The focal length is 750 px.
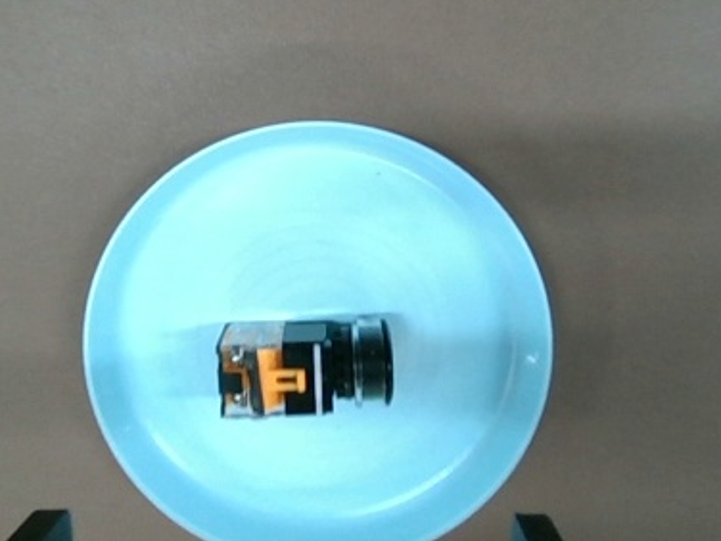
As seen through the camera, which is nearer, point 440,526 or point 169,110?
point 169,110

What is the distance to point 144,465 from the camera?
0.31 m

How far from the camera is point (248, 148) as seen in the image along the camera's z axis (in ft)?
0.94

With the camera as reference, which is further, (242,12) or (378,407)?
(378,407)

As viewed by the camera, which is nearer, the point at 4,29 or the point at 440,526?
the point at 4,29

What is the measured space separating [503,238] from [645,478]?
131 mm

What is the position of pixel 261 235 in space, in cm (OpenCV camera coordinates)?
(-4.0, -1.4, 29.7)

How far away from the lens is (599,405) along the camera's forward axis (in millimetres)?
323

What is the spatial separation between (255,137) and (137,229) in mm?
58

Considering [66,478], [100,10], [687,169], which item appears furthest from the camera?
[66,478]

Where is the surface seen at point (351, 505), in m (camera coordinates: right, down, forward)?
(-0.004, 0.102, 0.323)

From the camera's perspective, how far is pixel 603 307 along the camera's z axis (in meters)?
0.31

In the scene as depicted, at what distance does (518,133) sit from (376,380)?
0.369 ft

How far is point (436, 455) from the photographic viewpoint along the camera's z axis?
1.046 feet

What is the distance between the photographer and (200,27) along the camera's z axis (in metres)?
0.28

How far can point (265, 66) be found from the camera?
28.8 centimetres

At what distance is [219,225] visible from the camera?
0.967ft

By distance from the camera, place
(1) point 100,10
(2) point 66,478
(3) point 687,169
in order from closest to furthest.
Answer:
(1) point 100,10
(3) point 687,169
(2) point 66,478

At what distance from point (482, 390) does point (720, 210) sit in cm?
12.1

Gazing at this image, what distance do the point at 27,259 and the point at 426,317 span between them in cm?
16.6

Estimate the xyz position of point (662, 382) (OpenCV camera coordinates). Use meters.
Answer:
(0.129, 0.048, 0.321)

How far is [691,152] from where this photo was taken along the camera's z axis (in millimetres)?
300

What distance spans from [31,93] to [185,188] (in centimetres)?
7.2
